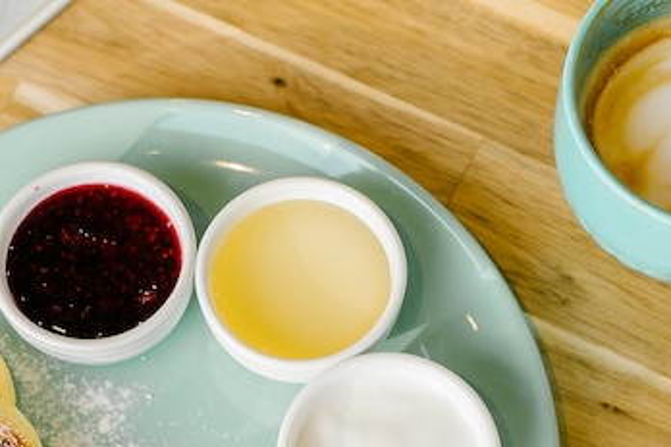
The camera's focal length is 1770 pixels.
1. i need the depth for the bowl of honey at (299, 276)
The z-distance from the camera to the bowl of honey at (299, 276) is 621 mm.
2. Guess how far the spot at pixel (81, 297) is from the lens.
The camera is separated from the spot at pixel (81, 297) by 619 mm.
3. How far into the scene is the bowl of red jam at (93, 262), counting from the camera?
The distance from the camera to the bowl of red jam at (93, 262) comes out to 622 mm.
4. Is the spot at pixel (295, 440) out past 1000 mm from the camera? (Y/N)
N
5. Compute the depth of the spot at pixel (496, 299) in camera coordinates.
The camera is separated from the spot at pixel (496, 299) by 618 mm.
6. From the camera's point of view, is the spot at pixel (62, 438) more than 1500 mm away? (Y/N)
N
